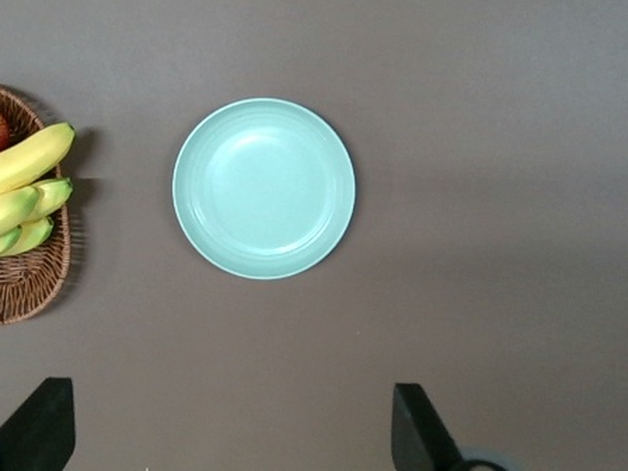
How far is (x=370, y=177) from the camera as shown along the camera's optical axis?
60.9cm

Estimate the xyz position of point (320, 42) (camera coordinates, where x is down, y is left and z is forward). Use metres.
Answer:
(-0.206, -0.006, 0.574)

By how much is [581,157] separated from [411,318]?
0.256 metres

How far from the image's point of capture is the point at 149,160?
1.967 feet

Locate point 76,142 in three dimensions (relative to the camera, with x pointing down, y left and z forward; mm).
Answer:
(-106, 270, 593)

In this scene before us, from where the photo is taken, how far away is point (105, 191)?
0.606m

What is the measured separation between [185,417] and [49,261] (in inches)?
9.94

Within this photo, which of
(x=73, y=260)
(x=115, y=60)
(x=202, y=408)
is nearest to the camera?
(x=115, y=60)

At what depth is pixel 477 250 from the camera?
2.069 ft

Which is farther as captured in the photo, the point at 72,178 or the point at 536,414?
the point at 536,414

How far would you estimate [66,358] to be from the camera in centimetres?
65.4

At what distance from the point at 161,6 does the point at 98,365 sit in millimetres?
430

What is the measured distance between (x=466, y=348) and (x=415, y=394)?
21.28 inches

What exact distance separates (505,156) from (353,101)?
0.176 meters

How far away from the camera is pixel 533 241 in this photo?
24.79 inches

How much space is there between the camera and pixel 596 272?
639 mm

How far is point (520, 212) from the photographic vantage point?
24.46 inches

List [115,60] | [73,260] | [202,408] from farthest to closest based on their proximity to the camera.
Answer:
[202,408] > [73,260] > [115,60]

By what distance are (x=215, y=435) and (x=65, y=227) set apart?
1.032ft

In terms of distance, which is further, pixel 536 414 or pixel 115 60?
pixel 536 414

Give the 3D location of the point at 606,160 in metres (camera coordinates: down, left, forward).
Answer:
(-0.082, -0.315, 0.610)

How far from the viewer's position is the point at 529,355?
661 mm

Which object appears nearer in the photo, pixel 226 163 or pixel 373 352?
pixel 226 163
